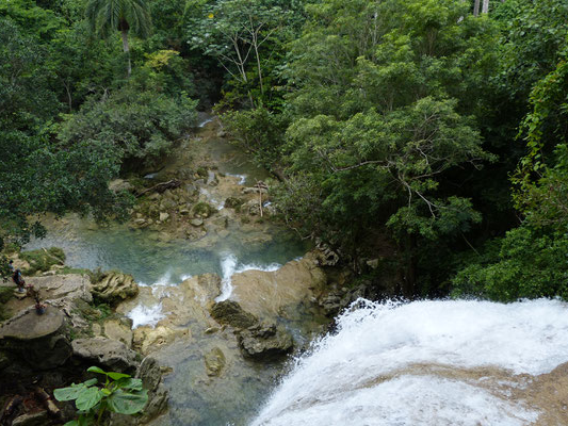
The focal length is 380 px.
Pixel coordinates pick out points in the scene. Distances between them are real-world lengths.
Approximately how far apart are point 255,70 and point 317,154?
18604mm

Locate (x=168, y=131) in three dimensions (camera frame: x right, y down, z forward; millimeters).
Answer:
(-6380, -4513, 21007)

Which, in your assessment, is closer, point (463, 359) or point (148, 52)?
point (463, 359)

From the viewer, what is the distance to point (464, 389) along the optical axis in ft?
15.4

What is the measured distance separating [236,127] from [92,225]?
8.17m

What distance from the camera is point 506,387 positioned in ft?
15.3

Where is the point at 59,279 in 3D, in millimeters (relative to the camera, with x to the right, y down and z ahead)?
(-7374, 2183, 12333)

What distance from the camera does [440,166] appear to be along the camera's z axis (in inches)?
434

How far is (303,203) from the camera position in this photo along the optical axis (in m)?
14.1

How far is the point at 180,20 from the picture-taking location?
28592mm

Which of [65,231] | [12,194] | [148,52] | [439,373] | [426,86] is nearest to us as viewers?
[439,373]

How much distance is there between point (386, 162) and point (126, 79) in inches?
727

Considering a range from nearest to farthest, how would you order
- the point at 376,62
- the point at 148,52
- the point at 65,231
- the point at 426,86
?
the point at 426,86
the point at 376,62
the point at 65,231
the point at 148,52

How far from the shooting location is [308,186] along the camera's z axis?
14.0 metres

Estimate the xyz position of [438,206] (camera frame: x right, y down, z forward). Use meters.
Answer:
(4.03, -0.18, 10.12)

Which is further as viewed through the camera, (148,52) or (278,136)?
(148,52)

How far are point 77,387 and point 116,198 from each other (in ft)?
21.7

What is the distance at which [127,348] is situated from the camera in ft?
31.7

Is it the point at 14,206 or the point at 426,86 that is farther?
the point at 426,86

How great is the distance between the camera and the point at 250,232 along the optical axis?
17385 millimetres

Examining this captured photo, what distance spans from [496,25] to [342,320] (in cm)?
1083

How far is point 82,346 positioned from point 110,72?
785 inches

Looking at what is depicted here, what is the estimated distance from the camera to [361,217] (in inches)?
519
